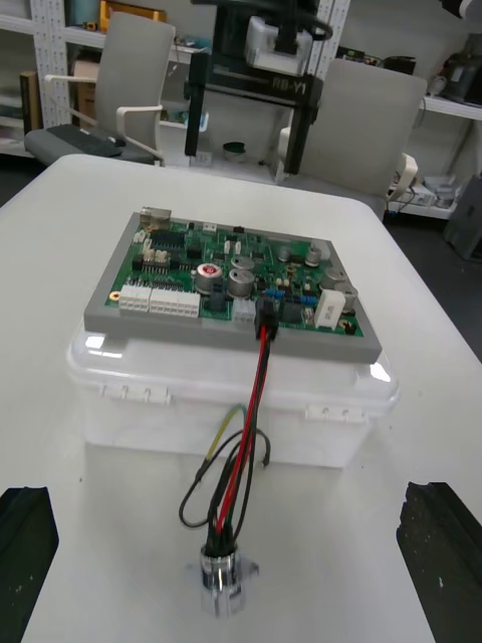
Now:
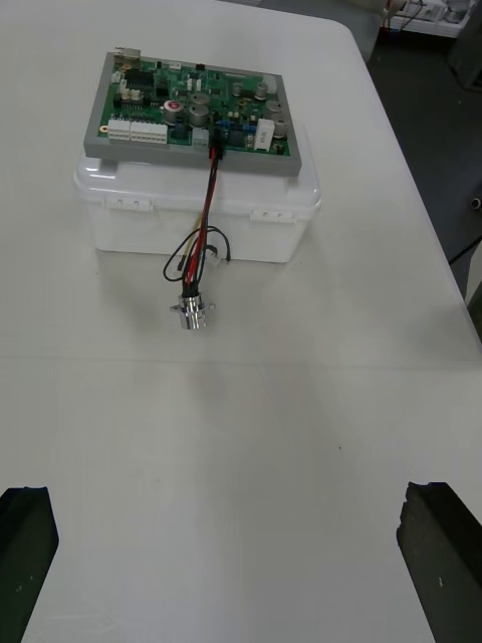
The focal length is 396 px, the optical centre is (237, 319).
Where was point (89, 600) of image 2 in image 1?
out of view
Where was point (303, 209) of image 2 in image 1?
[379, 405]
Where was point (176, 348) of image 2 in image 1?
[186, 624]
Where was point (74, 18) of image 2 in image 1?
[109, 190]
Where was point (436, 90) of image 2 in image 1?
[438, 259]
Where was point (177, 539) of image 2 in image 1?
out of view
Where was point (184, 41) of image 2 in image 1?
[212, 211]
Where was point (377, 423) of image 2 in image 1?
out of view
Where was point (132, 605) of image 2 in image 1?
out of view
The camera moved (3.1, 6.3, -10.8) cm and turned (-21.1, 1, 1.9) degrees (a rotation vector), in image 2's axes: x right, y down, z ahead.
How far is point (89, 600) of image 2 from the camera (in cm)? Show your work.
In image 1: out of view, so can't triangulate
Estimated depth: about 28.4 cm
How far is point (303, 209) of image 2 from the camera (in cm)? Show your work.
In image 1: (379, 405)
Lens distortion: small
With the camera's turn undone = (379, 405) rotated by (21.1, -1, -1.9) degrees = (370, 253)
Disparity in x = 370 - 303 = 67 px
Pixels from centre = 370 - 237 = 133 px
Depth = (focal length * move right - pixels from centre * move ahead) / disparity = (396 * 3.1 - 133 * (-10.8)) / 67 = (1227.6 - (-1436.4)) / 67 = 2664 / 67 = 39.8 cm
